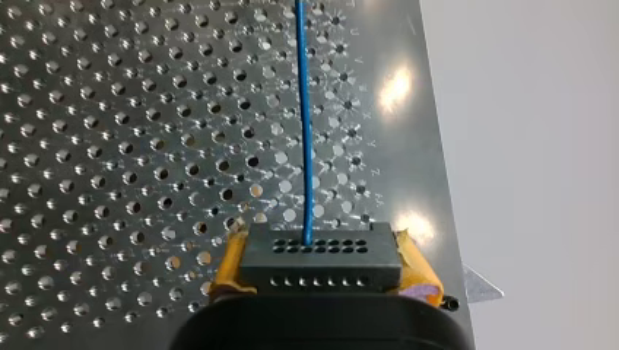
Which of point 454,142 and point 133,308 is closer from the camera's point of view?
point 133,308

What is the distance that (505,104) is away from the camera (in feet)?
1.09

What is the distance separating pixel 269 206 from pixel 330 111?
0.08 metres

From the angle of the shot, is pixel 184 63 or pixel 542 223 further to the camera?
pixel 542 223

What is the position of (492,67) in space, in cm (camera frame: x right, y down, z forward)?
(13.6, -9.0, 33.2)

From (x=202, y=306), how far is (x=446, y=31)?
0.861ft

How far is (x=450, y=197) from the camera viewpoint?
1.004 feet

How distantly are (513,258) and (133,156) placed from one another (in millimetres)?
278

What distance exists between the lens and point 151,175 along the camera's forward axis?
291mm

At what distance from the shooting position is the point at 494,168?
330 mm

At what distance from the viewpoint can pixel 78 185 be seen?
28.7 centimetres

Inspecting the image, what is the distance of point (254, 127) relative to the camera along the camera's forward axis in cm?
29.8

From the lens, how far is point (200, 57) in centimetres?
29.8

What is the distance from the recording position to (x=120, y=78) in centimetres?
29.4

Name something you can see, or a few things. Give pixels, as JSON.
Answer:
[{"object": "blue cable", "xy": [304, 124]}]

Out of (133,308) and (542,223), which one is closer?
(133,308)

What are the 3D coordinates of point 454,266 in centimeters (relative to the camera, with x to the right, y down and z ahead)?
(9.9, 5.4, 30.3)

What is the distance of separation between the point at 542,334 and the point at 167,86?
32.3 centimetres
